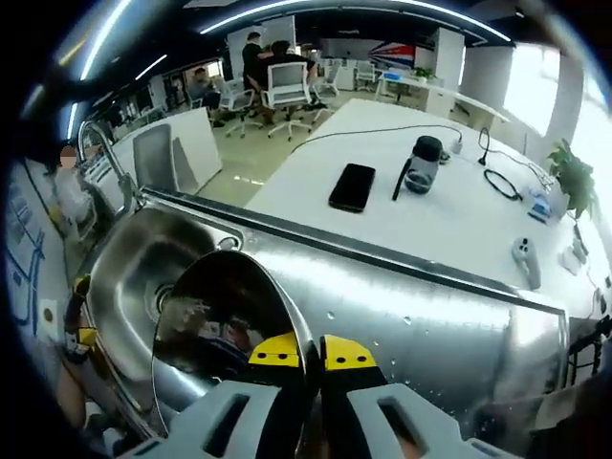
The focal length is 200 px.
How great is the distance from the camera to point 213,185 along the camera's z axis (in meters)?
1.804

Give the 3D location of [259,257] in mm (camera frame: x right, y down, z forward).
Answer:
(-83, 32, 286)

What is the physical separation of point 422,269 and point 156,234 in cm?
65.2

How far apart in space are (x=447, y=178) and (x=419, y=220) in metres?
0.234

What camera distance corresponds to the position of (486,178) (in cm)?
49.5

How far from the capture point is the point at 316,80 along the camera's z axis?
2215 mm

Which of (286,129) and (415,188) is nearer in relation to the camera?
(415,188)

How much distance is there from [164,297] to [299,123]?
2.676 m

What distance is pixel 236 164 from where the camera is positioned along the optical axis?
2.023 m

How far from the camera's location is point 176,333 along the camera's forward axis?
0.475 feet

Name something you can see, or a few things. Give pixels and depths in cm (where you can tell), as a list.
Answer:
- black phone (351, 186): 43.4 cm
- dark bottle (421, 163): 37.8 cm
- sink (134, 277)
- cable (502, 182)

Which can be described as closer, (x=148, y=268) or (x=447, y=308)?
(x=447, y=308)

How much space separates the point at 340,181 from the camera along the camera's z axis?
44.9cm

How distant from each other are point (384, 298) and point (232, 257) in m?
0.187

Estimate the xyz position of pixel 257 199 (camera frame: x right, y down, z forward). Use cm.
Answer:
(-13.1, -8.1, 43.5)

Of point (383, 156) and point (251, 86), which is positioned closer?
point (383, 156)

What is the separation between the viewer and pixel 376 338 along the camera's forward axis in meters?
0.206

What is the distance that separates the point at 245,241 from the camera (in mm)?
306
